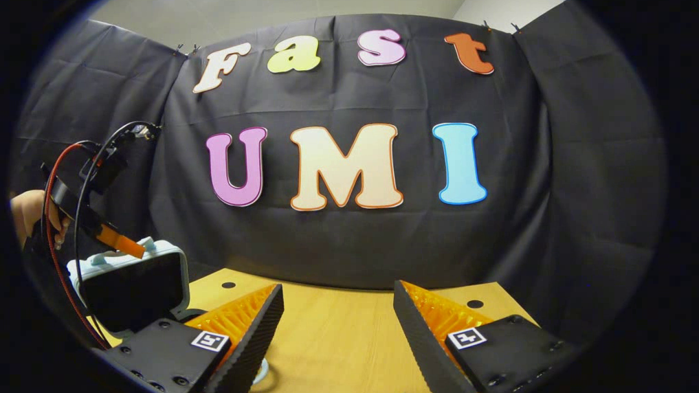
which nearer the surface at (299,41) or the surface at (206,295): the surface at (206,295)
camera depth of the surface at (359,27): 71 centimeters
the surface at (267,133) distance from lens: 73 centimeters
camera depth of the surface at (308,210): 72 centimeters
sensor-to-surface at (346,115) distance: 72 centimeters
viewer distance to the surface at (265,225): 74 centimeters
